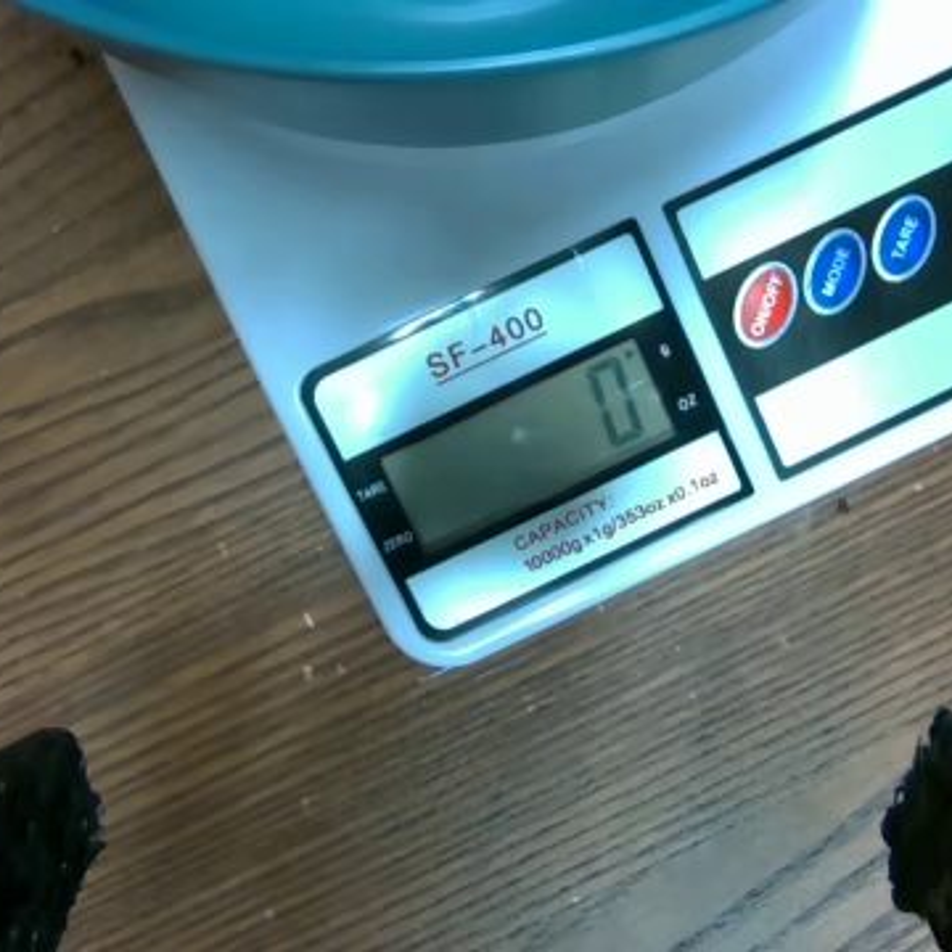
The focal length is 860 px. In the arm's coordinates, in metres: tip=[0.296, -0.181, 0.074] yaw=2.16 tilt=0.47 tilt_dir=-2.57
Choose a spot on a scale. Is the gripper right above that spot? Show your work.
Scale: pixel (612, 329)
Spot straight below the gripper: (506, 660)
Offset right in the picture ≈ 0.019 m
Offset up in the picture ≈ 0.062 m
Picture right, in the arm's axes = (cos(yaw), sin(yaw)) = (cos(2.16), sin(2.16)) = (-0.556, 0.831)
Picture up, in the arm's axes = (-sin(yaw), cos(yaw)) = (-0.831, -0.556)
Move = offset right * picture right + offset up * picture up = 0.019 * (-0.556, 0.831) + 0.062 * (-0.831, -0.556) = (-0.062, -0.019) m
Goal = tip + move = (0.296, -0.181) + (-0.062, -0.019) = (0.234, -0.200) m
Distance to move = sqrt((-0.062)^2 + (-0.019)^2) = 0.065 m
Lined up (within 0.02 m)? 0.065 >= 0.02, so no
